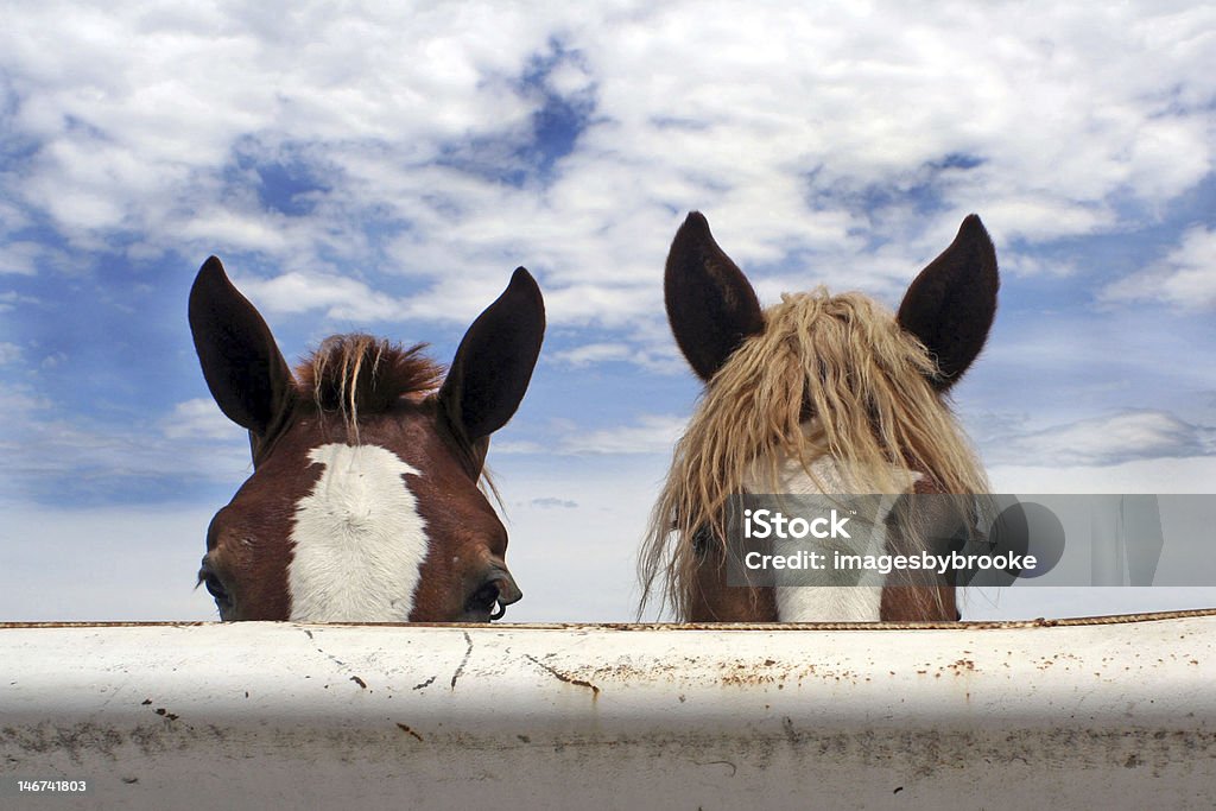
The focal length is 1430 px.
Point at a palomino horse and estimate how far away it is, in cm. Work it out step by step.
Pixel: (815, 424)
Edges: (691, 618), (968, 216)
Span in the image = sqrt((968 - 691)^2 + (618 - 216)^2) = 488 px
True span: about 37.0 cm
Depth = focal length * true span / span in the image = 1430 * 37.0 / 488 = 108.4 cm
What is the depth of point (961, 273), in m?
1.166
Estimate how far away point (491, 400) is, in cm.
130.6
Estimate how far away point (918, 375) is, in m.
1.113
